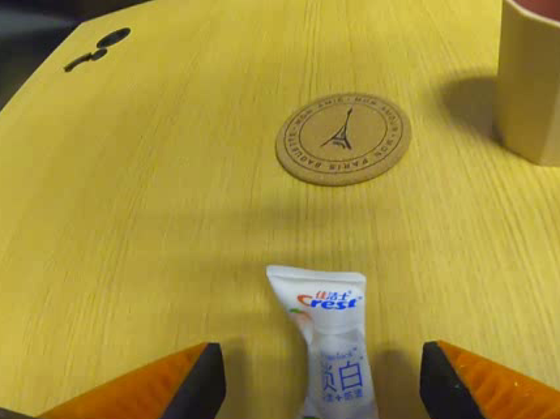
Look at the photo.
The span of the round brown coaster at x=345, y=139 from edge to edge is 0.087 m.
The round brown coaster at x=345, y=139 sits 0.270 m from the camera.
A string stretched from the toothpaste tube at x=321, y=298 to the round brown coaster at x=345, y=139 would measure 0.131 m.
